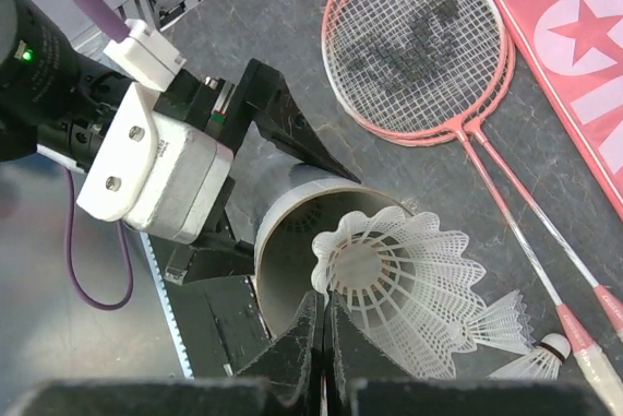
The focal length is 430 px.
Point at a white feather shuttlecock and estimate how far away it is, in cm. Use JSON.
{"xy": [501, 329], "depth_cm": 40.0}
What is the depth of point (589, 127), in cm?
43.0
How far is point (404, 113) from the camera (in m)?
0.491
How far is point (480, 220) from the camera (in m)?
0.463
